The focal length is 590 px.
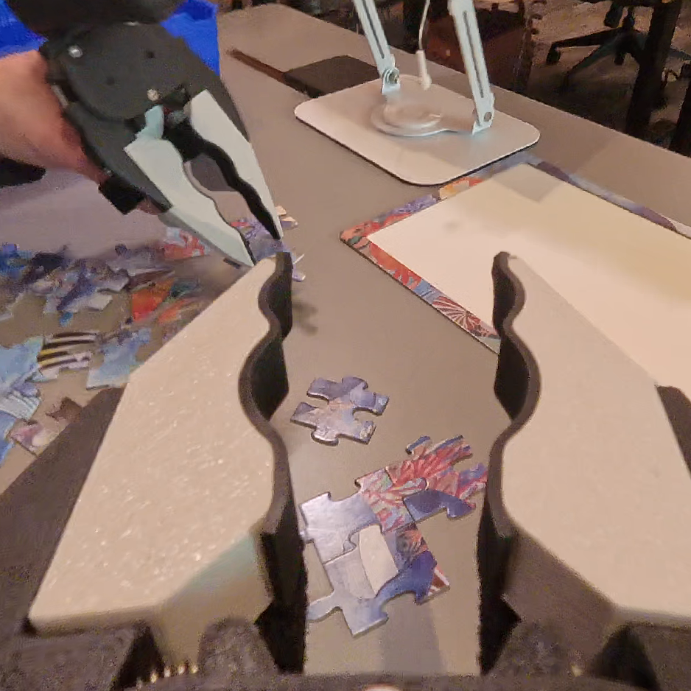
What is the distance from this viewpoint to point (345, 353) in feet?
1.219

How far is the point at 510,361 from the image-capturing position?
0.102 meters

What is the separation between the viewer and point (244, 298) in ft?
0.373

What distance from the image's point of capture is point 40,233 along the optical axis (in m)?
0.492

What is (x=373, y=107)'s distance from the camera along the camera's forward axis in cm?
62.3

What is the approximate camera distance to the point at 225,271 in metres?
0.441

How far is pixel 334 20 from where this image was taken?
3.050m

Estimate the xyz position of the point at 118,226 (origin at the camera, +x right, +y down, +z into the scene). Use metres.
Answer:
(-0.182, -0.100, 0.494)

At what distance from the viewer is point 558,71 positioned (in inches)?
103.25

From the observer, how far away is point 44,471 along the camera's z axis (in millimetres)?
81

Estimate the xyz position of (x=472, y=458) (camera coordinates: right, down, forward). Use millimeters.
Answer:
(68, 58, 311)
